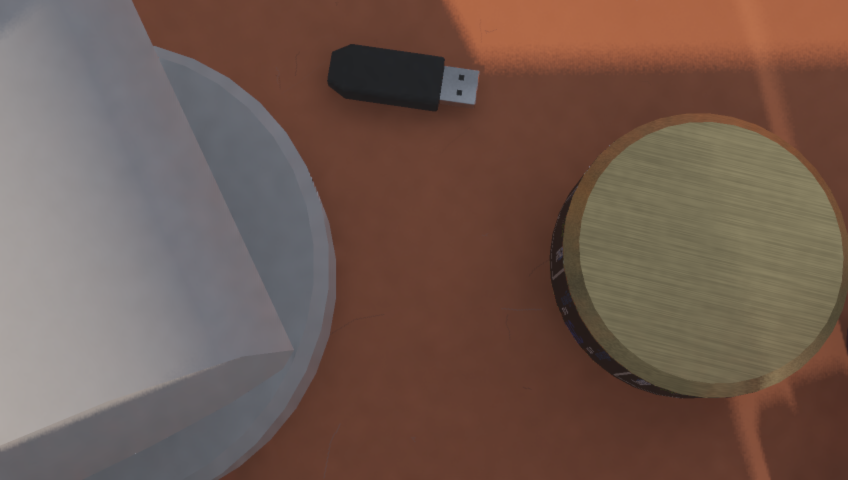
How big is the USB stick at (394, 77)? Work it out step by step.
Physical size: about 4.9 cm
Opposite edges: (329, 68), (476, 89)
Size in the image = sqrt((476 - 329)^2 + (89 - 68)^2) = 148 px
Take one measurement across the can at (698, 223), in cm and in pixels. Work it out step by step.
Physical size: about 8.4 cm
Opposite edges: (698, 113), (698, 397)
Size in the image = 397 - 113 = 284 px
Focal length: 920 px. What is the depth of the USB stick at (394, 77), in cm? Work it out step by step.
Distance = focal length * physical size / size in the image = 920 * 4.9 / 148 = 30.5 cm
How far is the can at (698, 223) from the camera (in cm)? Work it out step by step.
Distance = focal length * physical size / size in the image = 920 * 8.4 / 284 = 27.2 cm
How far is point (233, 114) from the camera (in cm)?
27.1
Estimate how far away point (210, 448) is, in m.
0.254
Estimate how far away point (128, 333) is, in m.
0.122
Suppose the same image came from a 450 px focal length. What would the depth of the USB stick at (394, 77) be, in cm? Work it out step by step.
Distance = focal length * physical size / size in the image = 450 * 4.9 / 148 = 14.9 cm
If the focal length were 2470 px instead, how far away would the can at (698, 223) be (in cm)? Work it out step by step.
Distance = focal length * physical size / size in the image = 2470 * 8.4 / 284 = 73.1 cm
